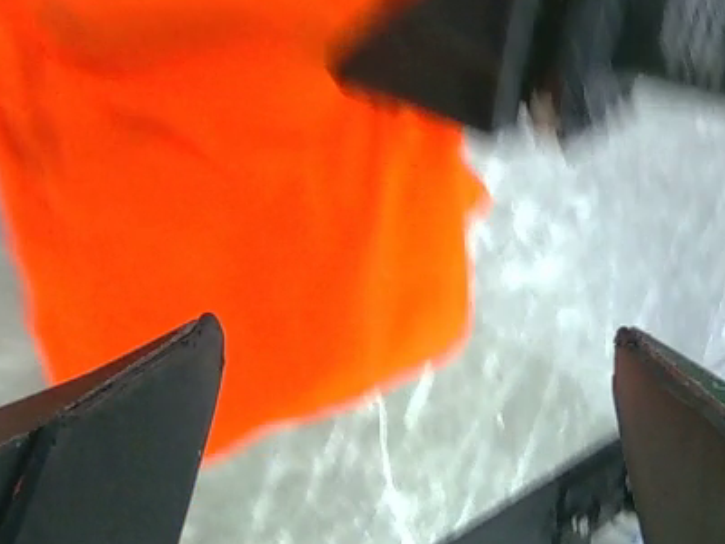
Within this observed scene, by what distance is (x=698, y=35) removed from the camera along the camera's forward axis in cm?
18.7

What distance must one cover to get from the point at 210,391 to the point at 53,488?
0.185 feet

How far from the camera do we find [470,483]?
0.458 meters

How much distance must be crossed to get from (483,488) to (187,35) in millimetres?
344

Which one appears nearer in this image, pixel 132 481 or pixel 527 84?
pixel 132 481

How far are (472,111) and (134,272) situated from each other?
0.440 feet

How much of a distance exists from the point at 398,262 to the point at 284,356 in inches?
2.47

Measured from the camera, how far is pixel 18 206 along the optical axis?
24.5 centimetres

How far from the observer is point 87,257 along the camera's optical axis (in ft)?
0.846

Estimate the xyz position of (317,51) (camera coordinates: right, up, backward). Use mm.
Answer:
(-17, 86, -277)

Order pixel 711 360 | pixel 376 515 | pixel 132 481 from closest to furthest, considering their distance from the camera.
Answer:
pixel 132 481 < pixel 376 515 < pixel 711 360

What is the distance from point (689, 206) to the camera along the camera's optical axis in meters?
0.523

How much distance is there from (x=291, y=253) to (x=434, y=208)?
0.226 ft

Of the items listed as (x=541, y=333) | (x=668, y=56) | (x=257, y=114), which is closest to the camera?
(x=668, y=56)

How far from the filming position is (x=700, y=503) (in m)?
0.093

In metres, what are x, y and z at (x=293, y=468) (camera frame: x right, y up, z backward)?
(-0.033, -0.098, -0.362)

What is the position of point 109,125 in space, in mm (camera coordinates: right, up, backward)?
(-86, 50, -251)

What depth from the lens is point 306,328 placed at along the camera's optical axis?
0.989 feet

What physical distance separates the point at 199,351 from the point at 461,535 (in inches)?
14.95

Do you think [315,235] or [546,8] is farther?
[315,235]

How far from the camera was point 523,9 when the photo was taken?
20.0 cm

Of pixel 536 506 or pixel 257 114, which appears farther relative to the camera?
pixel 536 506

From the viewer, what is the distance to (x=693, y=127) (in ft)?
1.612
